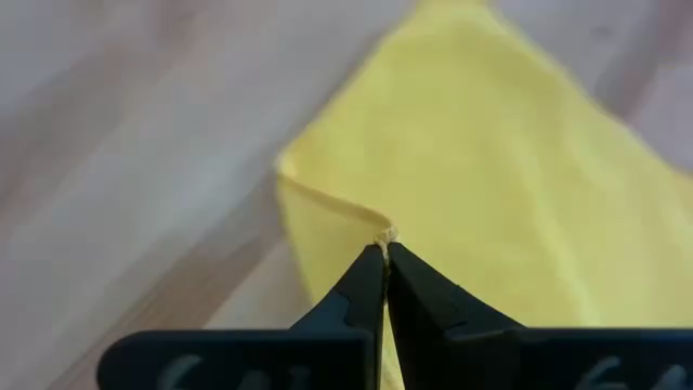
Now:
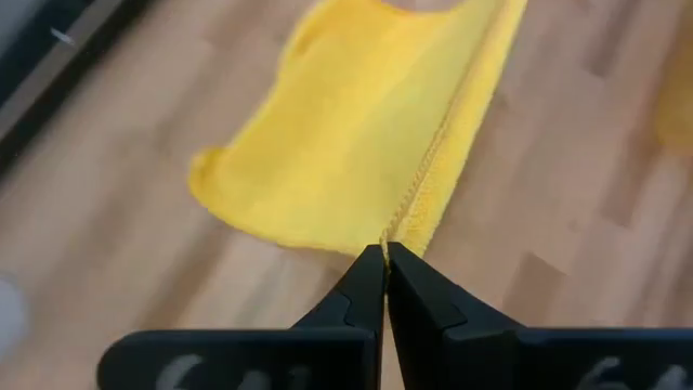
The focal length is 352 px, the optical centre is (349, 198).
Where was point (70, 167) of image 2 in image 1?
out of view
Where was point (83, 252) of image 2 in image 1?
out of view
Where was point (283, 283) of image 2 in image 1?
hidden
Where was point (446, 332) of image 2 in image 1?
on the gripper
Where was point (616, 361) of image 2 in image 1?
on the gripper
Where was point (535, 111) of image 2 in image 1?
out of view
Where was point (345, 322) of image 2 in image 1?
on the gripper
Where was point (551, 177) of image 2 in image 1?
out of view
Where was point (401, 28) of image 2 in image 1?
out of view
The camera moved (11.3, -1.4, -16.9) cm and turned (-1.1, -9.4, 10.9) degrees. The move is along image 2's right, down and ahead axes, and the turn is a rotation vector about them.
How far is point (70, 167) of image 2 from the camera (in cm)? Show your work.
In image 1: out of view, so can't triangulate
Estimated depth ≈ 35.0 cm
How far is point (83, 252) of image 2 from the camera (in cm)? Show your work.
In image 1: out of view, so can't triangulate
Estimated depth ≈ 33.7 cm
